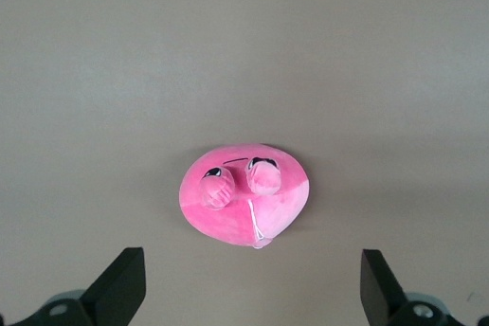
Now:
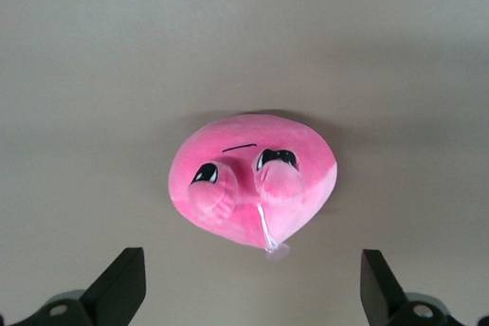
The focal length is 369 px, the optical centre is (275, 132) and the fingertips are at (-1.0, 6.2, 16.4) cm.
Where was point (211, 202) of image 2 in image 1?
[217, 188]
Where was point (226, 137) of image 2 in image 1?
[226, 154]
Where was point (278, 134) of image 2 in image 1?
[264, 152]
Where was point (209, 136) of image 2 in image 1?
[213, 154]
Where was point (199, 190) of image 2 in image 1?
[208, 180]
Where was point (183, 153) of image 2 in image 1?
[192, 170]
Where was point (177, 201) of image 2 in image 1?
[186, 206]
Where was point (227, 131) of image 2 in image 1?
[227, 150]
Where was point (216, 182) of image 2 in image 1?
[220, 176]
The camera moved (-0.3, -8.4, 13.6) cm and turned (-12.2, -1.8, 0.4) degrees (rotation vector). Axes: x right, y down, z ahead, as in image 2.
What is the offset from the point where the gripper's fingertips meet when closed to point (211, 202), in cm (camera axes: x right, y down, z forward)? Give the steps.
In image 1: (217, 188)
Lens distortion: small
Corrected for the turn = (217, 188) rotated by (12.2, 1.8, -0.4) degrees = (229, 109)
Parallax in y = 109 - 202 = -93 px
Pixels from centre = 109 - 132 = -23 px
Depth = (focal length * move down - pixels from centre * move ahead) / parallax = (369 * (-8.4) - (-23) * 13.6) / (-93) = (-3099.6 - (-312.8)) / (-93) = -2786.8 / (-93) = 30.0 cm
Right of the camera = (x - centre x) * depth / focal length = (211 - 275) * 30.0 / 369 = -5.2 cm
Down from the camera = (y - centre y) * depth / focal length = (202 - 132) * 30.0 / 369 = 5.7 cm
Offset = (right, down, depth) - fingertips = (-5.2, 5.7, 30.0) - (-1.0, 6.2, 16.4) = (-4.2, -0.5, 13.6) cm
Would closing now pinch that exact spot? no
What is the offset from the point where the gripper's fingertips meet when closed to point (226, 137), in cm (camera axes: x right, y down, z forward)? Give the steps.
In image 1: (226, 154)
Lens distortion: small
Corrected for the turn = (226, 154) rotated by (12.2, 1.8, -0.4) degrees = (237, 75)
Parallax in y = 75 - 137 = -62 px
Pixels from centre = 75 - 132 = -57 px
Depth = (focal length * move down - pixels from centre * move ahead) / parallax = (369 * (-8.4) - (-57) * 13.6) / (-62) = (-3099.6 - (-775.2)) / (-62) = -2324.4 / (-62) = 37.5 cm
Right of the camera = (x - centre x) * depth / focal length = (226 - 275) * 37.5 / 369 = -5.0 cm
Down from the camera = (y - centre y) * depth / focal length = (137 - 132) * 37.5 / 369 = 0.5 cm
Offset = (right, down, depth) - fingertips = (-5.0, 0.5, 37.5) - (-1.0, 6.2, 16.4) = (-4.0, -5.7, 21.1) cm
Would closing now pinch that exact spot? no
